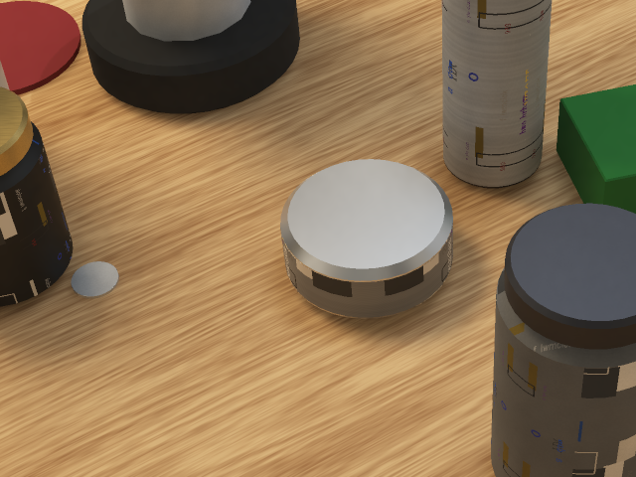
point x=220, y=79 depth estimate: 73.5 cm.
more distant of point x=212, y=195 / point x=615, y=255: Point x=212, y=195.
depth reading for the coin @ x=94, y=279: 66.2 cm.
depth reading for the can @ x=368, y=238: 62.2 cm.
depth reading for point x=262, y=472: 57.4 cm.
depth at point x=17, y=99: 61.7 cm.
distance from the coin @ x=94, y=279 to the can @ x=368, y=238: 14.5 cm.
